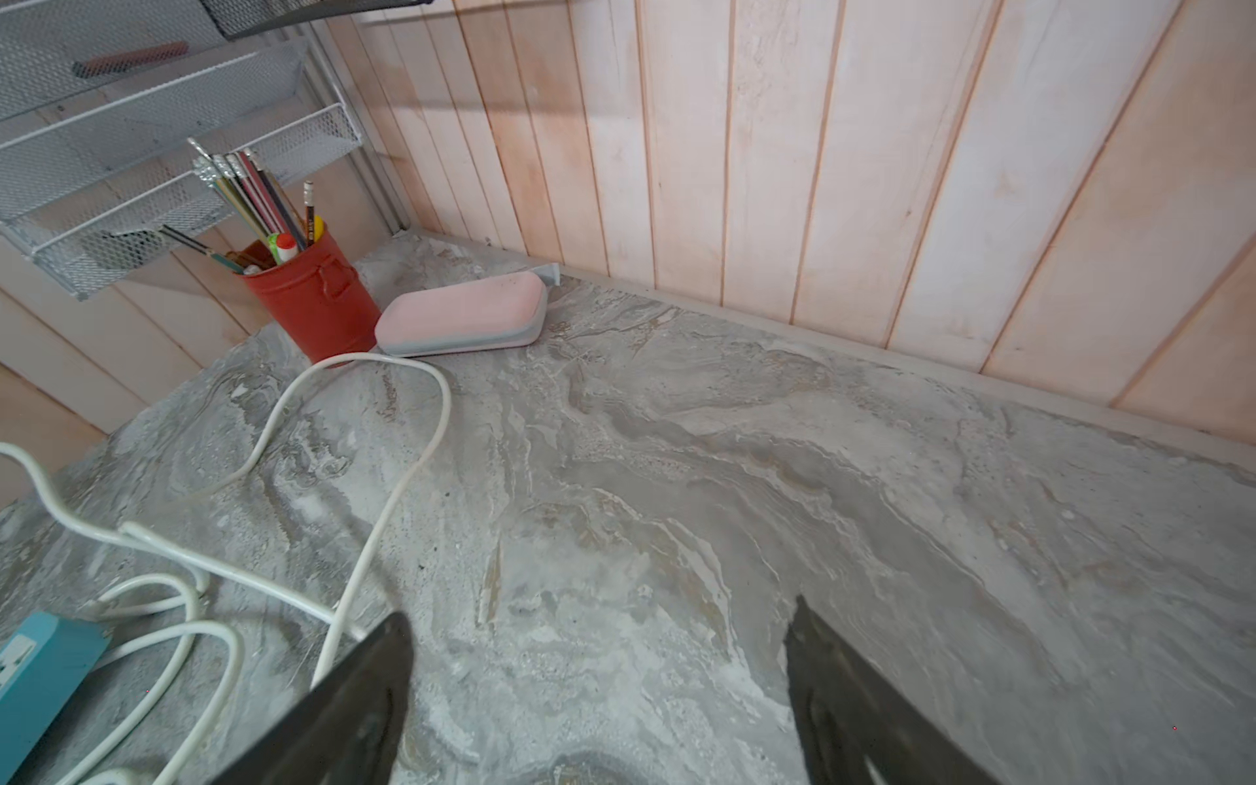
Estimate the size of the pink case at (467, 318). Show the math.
Real size ≈ 17.6 cm
Endpoints: (376, 336), (548, 303)
Size in pixels = √((548 − 376)² + (336 − 303)²) = 175 px
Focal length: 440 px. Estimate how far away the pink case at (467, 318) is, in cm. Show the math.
Depth = focal length × real size / size in pixels = 440 × 17.6 / 175 = 44.3 cm
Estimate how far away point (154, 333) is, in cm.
54.0
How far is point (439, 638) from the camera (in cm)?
27.3
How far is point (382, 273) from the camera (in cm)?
60.3
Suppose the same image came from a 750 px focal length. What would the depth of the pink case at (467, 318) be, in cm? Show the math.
Depth = focal length × real size / size in pixels = 750 × 17.6 / 175 = 75.4 cm
